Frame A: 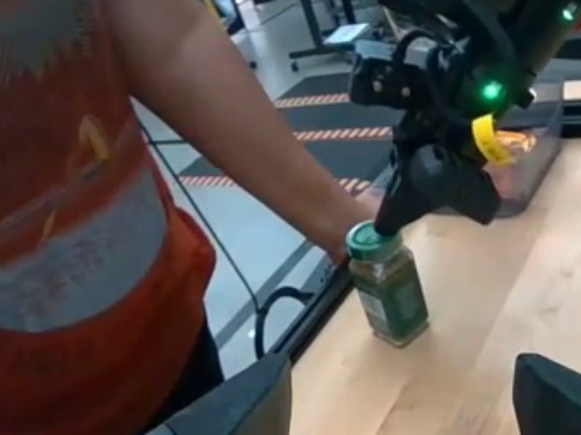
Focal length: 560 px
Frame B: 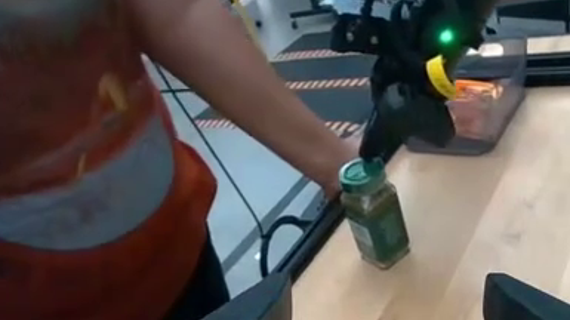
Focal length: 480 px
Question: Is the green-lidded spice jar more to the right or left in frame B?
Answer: right

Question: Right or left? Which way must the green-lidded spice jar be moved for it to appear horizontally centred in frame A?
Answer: left

